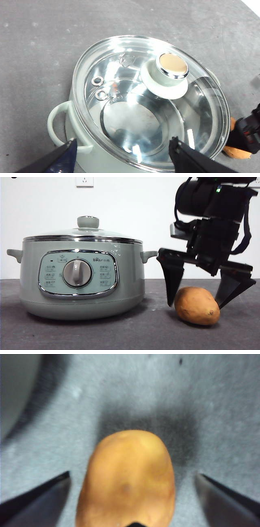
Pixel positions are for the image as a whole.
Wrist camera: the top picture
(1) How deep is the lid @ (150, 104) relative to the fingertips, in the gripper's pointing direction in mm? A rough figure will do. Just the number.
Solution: 276
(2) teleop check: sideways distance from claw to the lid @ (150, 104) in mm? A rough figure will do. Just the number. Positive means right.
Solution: 57
